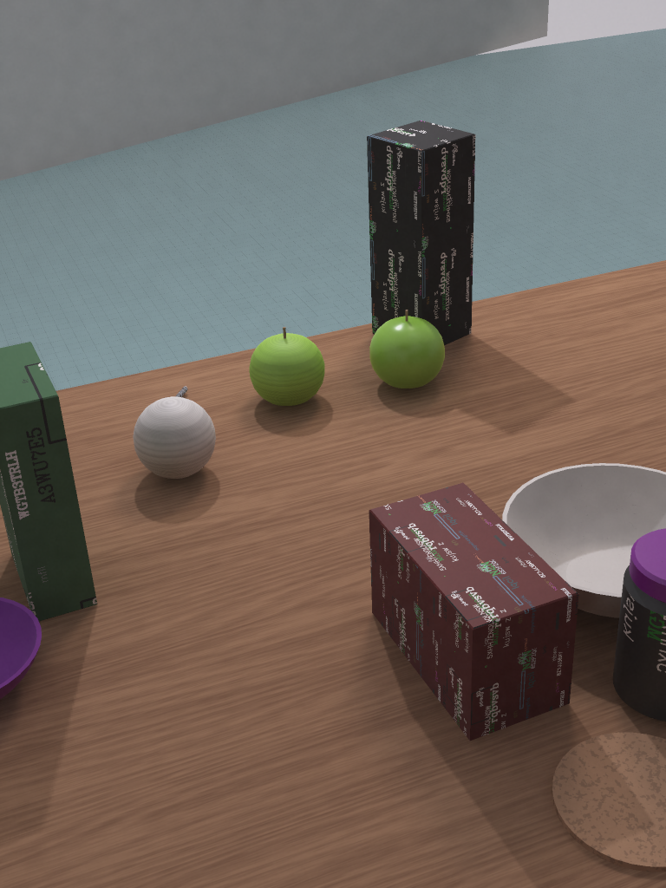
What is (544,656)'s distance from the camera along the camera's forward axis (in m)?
0.654

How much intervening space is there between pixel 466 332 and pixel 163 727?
565 mm

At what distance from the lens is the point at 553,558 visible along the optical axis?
2.620 ft

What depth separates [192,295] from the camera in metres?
3.278

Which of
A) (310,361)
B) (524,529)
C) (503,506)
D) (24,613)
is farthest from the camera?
(310,361)

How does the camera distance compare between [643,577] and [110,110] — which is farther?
[110,110]

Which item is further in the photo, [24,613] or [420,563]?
[24,613]

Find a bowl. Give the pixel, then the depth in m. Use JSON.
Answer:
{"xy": [590, 525], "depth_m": 0.820}

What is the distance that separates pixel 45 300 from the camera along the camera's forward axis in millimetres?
3291

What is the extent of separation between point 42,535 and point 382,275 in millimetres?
472

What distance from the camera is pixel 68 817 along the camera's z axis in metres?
0.627

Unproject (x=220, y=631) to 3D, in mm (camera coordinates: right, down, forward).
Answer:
(-74, 123, 756)

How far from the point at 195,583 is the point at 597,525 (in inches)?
11.32

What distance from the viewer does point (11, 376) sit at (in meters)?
0.726

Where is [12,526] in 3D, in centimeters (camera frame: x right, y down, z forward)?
(-20.6, 5.3, 73.9)

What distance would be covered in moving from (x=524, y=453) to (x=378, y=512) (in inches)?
9.86

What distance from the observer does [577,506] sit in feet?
2.698

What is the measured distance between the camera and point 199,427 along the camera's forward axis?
2.917 ft
